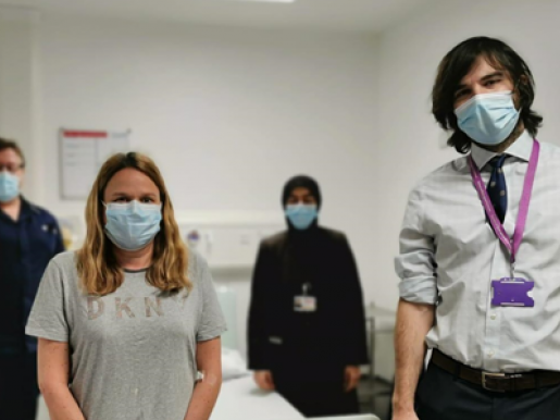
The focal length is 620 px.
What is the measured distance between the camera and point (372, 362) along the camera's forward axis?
3.76 metres

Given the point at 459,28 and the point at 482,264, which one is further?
the point at 459,28

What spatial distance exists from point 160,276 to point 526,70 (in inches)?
42.3

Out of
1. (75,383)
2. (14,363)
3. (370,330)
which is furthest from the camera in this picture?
(370,330)

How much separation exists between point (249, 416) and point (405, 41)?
94.8 inches

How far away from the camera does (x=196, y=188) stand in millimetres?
3886

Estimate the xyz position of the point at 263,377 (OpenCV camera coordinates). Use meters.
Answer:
(-0.08, 0.78, 2.90)

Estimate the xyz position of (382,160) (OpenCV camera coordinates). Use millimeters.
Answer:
(673, -326, 4129)

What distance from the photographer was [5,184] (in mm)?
2742

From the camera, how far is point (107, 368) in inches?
57.9

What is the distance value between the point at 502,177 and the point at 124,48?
280cm

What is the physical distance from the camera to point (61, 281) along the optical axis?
149 cm

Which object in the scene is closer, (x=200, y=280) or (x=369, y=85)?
(x=200, y=280)

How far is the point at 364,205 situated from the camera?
418 centimetres

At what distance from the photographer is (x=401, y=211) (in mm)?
3910

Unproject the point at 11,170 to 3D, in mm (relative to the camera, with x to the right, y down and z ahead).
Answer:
(-1215, -180, 2804)

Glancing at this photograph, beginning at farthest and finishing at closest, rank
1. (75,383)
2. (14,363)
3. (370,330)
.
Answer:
(370,330) > (14,363) > (75,383)

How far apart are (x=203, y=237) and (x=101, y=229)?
84.9 inches

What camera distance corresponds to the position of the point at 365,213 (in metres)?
4.19

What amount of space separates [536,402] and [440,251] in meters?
0.41

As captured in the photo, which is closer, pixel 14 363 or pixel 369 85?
pixel 14 363

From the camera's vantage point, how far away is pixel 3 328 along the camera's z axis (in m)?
2.69

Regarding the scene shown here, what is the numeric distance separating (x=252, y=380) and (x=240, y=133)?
1.61m
